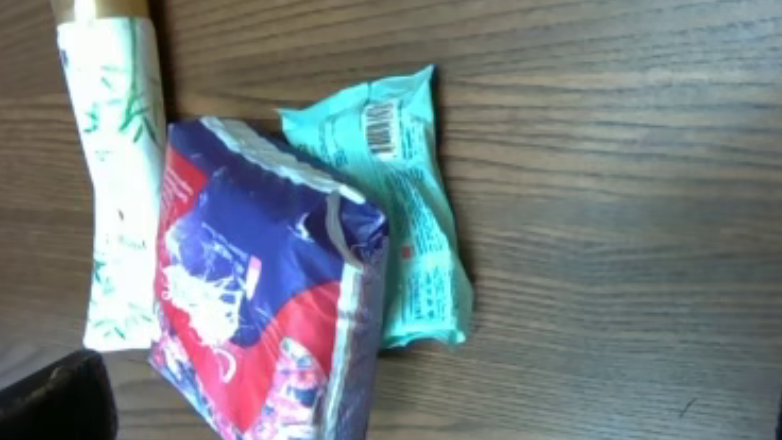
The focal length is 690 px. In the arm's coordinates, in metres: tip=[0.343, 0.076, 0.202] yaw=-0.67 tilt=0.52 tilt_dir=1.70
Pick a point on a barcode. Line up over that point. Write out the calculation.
Barcode: at (379, 111)
Spot straight below the gripper: (637, 187)
Offset right in the picture: about -0.110 m
Offset up in the picture: about 0.030 m
Picture right, in the arm's axes = (cos(yaw), sin(yaw)) = (cos(-0.67), sin(-0.67)) = (0.784, -0.621)
Picture up, in the arm's axes = (-sin(yaw), cos(yaw)) = (0.621, 0.784)
Move = offset right * picture right + offset up * picture up = -0.110 * (0.784, -0.621) + 0.030 * (0.621, 0.784) = (-0.068, 0.092) m
New position = tip + move = (0.343, 0.076) + (-0.068, 0.092) = (0.275, 0.168) m
Distance to move = sqrt((-0.068)^2 + 0.092^2) = 0.114 m
Lined up before the move (within 0.02 m)? 0.114 >= 0.02, so no
